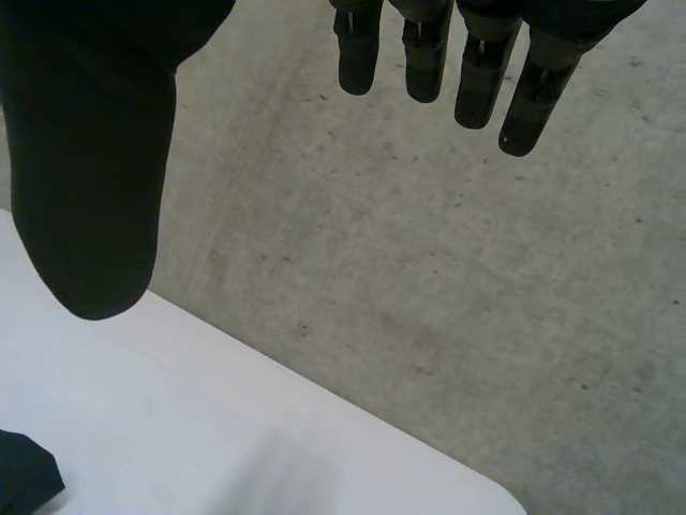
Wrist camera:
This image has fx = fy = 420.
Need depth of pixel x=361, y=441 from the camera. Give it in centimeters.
62 cm
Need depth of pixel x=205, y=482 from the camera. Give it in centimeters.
42 cm
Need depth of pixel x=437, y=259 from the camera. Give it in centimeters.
66 cm
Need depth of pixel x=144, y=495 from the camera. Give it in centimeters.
38 cm
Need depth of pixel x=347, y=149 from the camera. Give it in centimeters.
66 cm
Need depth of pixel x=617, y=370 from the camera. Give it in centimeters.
63 cm
